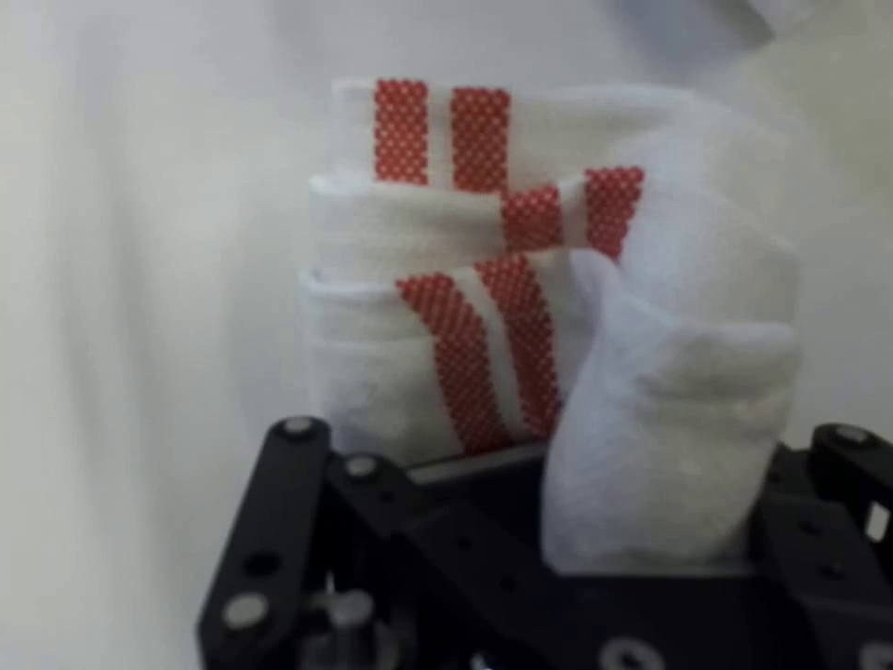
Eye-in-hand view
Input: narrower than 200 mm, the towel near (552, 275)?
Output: Yes
